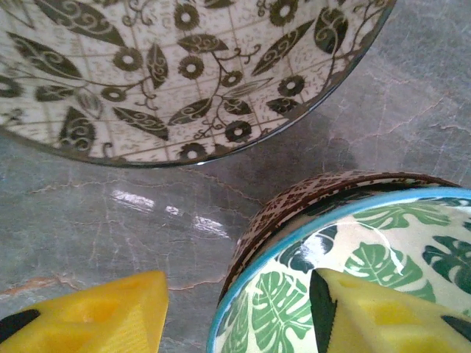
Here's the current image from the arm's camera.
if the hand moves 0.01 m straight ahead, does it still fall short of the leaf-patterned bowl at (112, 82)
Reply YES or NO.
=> YES
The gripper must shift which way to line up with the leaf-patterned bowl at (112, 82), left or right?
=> Left
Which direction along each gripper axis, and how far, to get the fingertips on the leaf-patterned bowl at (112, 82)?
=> 0.038 m to the left; 0.060 m up; 0.022 m forward
